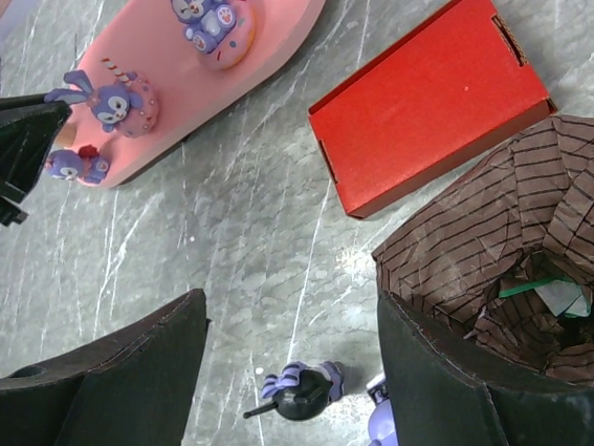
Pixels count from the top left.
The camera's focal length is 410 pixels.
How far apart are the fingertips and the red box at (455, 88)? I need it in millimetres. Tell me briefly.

approx 163 millimeters

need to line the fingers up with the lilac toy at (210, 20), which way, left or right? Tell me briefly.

I'd say left.

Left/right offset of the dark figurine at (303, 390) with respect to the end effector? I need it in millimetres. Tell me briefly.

Estimate: 4 millimeters to the right.

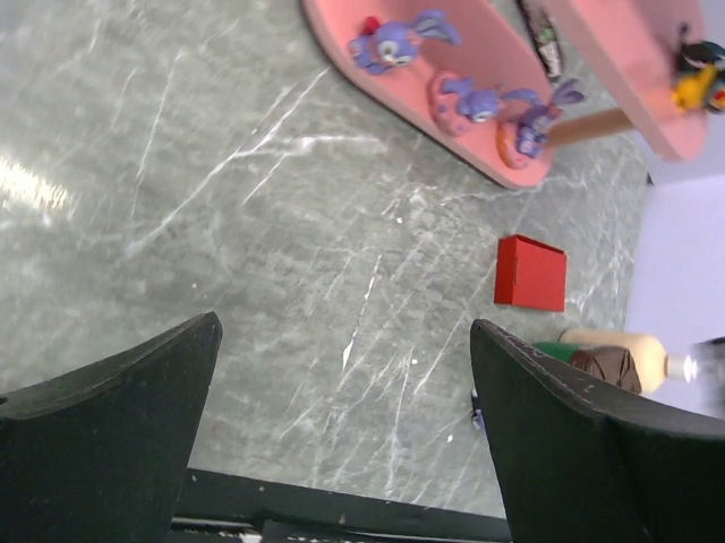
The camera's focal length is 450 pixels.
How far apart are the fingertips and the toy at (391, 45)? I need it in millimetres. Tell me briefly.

approx 268 millimeters

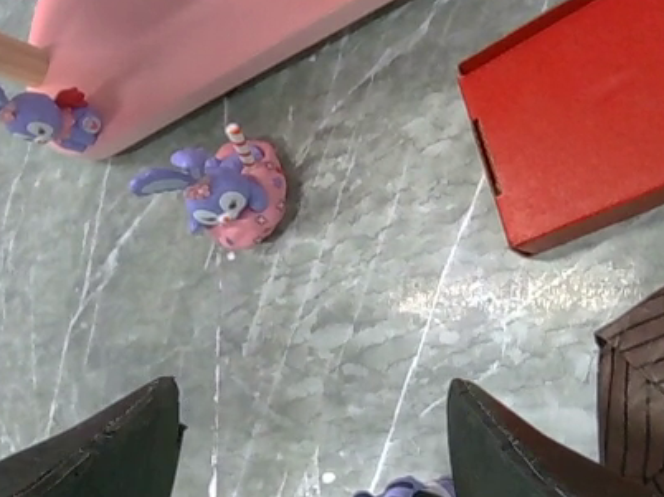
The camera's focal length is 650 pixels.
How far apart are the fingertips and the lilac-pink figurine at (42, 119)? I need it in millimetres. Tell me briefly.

approx 334 millimeters

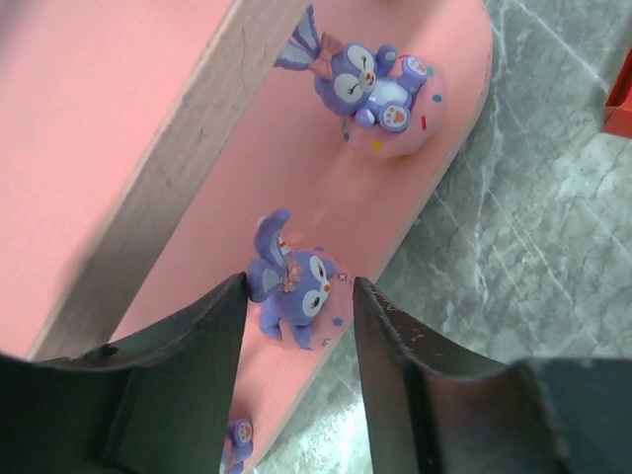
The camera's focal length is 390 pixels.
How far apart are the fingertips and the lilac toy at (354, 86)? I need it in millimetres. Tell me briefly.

approx 108 millimeters

